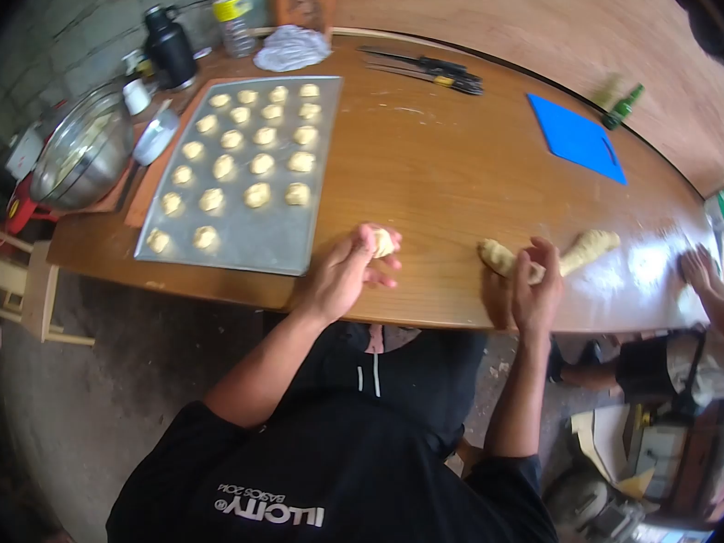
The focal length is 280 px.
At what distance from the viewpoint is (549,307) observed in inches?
13.16

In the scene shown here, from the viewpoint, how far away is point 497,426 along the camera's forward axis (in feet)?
1.219

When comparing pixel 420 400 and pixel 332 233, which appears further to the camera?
pixel 420 400

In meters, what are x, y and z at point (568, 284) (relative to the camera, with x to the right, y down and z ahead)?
(0.395, 0.025, 0.436)

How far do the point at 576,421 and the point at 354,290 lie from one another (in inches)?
60.97

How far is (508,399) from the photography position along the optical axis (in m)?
0.365

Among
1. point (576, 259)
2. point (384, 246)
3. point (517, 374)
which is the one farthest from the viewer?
point (576, 259)

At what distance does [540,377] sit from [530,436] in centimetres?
10.0

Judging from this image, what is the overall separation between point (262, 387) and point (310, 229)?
0.765 ft

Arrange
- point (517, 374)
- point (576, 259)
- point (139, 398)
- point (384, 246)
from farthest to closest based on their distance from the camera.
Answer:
point (139, 398) → point (576, 259) → point (517, 374) → point (384, 246)

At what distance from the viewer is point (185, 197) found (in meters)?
0.441

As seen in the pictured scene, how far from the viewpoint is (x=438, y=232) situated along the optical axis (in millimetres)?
460

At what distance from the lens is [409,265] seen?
1.484ft

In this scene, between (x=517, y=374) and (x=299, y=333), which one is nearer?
(x=299, y=333)

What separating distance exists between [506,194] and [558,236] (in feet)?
0.457

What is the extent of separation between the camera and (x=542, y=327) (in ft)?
1.118

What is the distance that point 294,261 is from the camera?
40.0cm

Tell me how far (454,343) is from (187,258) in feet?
1.801

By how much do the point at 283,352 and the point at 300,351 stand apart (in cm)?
2.7

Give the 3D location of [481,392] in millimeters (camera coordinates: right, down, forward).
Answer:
(507, 512, 1048)

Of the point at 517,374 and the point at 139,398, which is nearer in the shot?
the point at 517,374

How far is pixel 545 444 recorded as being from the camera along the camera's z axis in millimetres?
1047

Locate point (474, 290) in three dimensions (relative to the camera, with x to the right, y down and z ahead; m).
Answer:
(0.184, 0.031, 0.439)
